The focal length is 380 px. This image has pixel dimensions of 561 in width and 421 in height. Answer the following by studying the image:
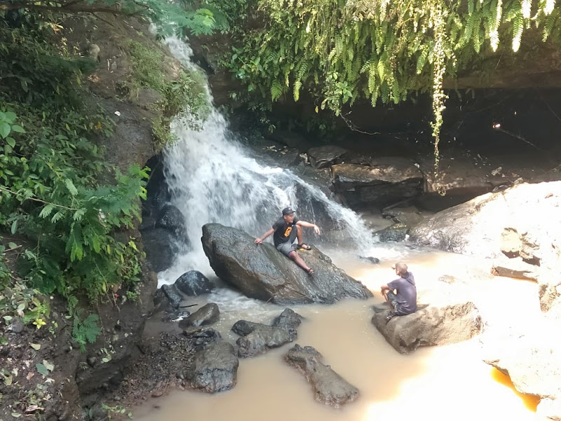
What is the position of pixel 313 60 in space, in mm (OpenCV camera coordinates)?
(736, -3379, 8609)

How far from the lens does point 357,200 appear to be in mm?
10320

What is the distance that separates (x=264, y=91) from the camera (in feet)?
32.0

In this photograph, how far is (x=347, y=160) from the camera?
10.5m

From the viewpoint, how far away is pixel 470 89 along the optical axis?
385 inches

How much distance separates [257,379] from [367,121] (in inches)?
342

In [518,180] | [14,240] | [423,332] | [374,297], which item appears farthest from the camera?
[518,180]

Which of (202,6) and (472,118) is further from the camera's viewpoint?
(472,118)

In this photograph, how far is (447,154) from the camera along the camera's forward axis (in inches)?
430

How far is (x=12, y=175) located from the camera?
3.53 metres

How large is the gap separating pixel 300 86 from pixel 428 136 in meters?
4.99

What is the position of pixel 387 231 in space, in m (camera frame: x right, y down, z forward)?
(2.61, 0.52, 9.30)

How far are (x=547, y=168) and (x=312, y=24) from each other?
24.1ft

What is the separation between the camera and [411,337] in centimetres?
480

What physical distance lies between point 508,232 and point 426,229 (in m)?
2.13

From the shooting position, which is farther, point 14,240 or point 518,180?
point 518,180

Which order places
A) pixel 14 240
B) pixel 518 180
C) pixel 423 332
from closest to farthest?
pixel 14 240 < pixel 423 332 < pixel 518 180

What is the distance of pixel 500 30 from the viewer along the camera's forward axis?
287 inches

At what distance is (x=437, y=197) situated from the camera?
34.1 feet

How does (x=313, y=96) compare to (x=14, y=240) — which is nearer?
(x=14, y=240)

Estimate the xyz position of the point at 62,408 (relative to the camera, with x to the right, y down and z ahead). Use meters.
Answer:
(-1.80, 1.63, 3.14)

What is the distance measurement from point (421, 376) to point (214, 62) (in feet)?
27.0

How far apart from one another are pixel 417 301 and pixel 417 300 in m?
0.03
